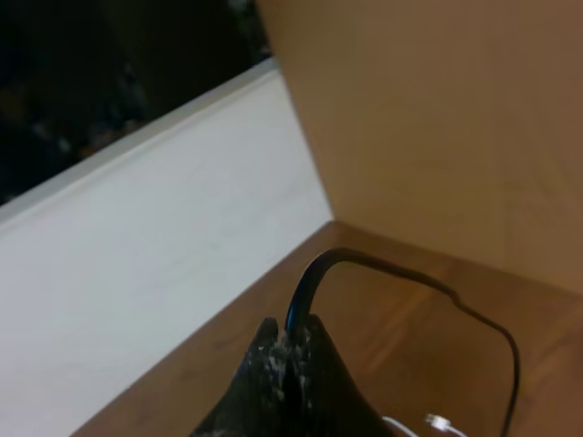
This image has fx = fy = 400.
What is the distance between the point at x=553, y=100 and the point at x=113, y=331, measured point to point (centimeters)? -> Looks like 73.1 cm.
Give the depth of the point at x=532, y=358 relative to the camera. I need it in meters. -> Somewhere near 0.511 m.
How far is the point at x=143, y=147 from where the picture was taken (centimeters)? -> 65.2 cm.
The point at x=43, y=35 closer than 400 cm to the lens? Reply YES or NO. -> YES
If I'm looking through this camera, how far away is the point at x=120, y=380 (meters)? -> 0.706 m or so.
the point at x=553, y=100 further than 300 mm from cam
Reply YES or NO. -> YES
